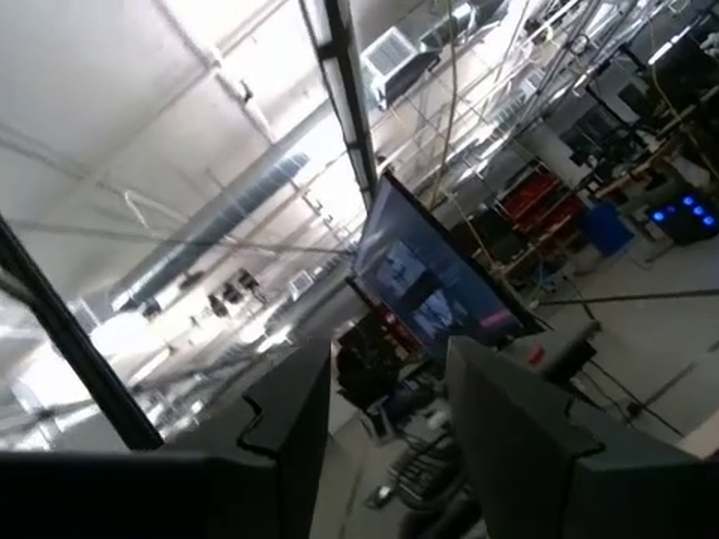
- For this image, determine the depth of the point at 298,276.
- Around 5388 millimetres
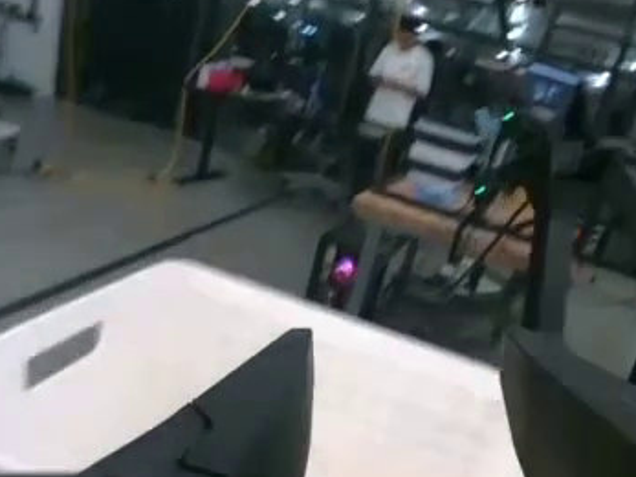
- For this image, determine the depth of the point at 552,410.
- Around 82 millimetres
